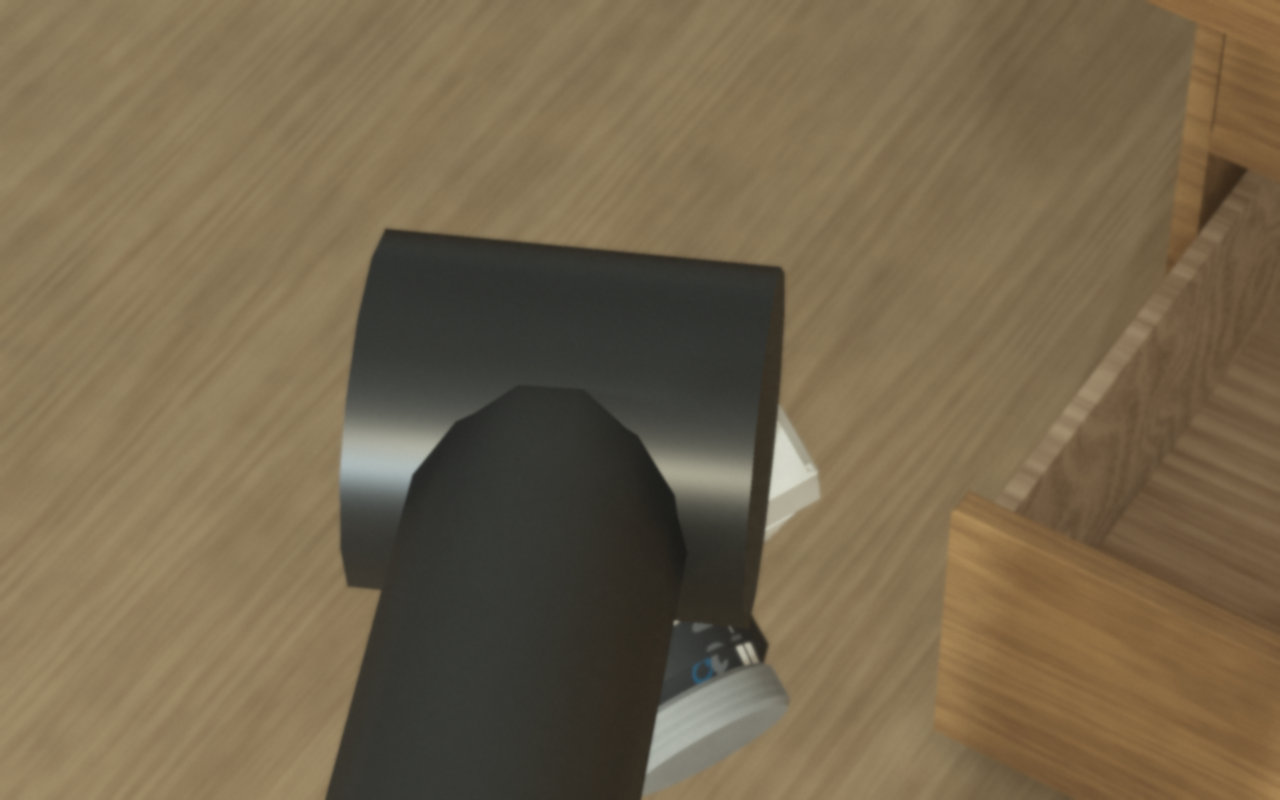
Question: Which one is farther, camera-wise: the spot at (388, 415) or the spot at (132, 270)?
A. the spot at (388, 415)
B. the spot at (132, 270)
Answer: B

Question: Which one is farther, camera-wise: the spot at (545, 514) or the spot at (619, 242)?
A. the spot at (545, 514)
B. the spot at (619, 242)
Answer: B

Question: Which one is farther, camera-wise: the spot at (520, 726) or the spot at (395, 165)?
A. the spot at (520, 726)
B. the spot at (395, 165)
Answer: B

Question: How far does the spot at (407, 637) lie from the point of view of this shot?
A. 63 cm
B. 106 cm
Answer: B

